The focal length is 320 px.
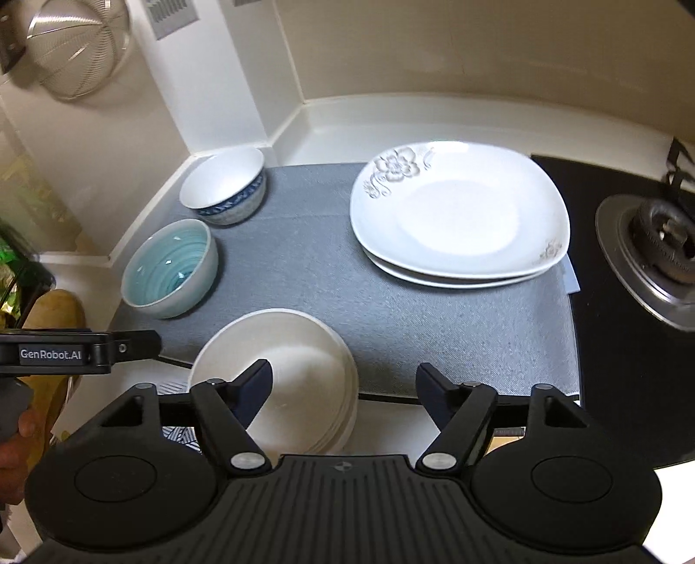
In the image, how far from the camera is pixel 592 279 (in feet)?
0.836

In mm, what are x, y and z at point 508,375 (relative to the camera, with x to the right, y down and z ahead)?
(132, 69, 227)

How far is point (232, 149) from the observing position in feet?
1.342

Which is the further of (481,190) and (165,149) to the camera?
(165,149)

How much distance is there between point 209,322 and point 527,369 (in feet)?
0.995

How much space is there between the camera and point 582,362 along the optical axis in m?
0.213

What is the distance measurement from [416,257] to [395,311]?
5.4 centimetres

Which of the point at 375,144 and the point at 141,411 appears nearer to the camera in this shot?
the point at 141,411

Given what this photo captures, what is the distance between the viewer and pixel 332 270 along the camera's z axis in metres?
0.327

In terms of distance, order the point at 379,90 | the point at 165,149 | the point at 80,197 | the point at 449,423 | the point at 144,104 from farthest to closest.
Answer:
the point at 379,90 > the point at 165,149 > the point at 144,104 > the point at 80,197 > the point at 449,423

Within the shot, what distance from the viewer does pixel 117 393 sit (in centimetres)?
28.1

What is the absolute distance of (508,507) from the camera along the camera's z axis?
0.130 feet

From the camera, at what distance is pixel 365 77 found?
1.489 feet

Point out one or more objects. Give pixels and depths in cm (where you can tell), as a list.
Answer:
- grey mat (391,313): 28.5 cm
- gas burner (655,247)

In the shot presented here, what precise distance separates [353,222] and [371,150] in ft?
0.735

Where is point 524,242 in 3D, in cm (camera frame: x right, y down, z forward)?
(17.5, -4.4, 27.5)

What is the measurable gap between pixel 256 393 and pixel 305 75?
541mm

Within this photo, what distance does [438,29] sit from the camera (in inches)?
13.88
